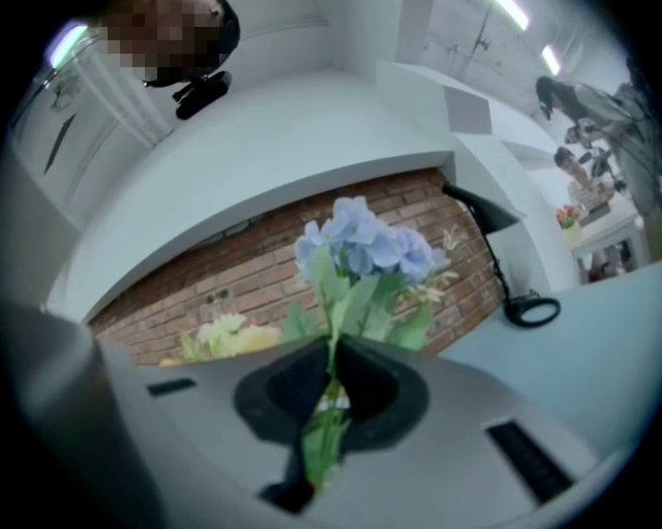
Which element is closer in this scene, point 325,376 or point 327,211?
point 325,376

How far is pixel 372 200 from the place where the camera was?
0.571 metres

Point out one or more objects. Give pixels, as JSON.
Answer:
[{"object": "stem", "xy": [323, 419]}, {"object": "blue blooms", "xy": [362, 243]}]

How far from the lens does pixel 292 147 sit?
1.641 feet

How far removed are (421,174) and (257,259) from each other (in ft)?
2.606

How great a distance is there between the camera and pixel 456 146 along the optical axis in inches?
18.50

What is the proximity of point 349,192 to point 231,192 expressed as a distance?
0.432 m

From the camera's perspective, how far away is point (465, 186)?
1.725 ft

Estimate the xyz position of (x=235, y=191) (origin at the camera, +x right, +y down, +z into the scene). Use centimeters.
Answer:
(-33.2, -22.6, 44.4)

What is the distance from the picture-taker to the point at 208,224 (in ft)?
1.459

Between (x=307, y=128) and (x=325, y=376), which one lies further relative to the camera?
(x=307, y=128)

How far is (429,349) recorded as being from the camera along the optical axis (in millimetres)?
407

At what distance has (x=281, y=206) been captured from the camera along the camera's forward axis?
20.70 inches

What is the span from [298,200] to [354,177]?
0.231 metres

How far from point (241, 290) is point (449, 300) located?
0.716m

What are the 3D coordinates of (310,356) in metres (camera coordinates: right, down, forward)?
(-0.013, 0.053, 0.074)

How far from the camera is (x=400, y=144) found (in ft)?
1.627
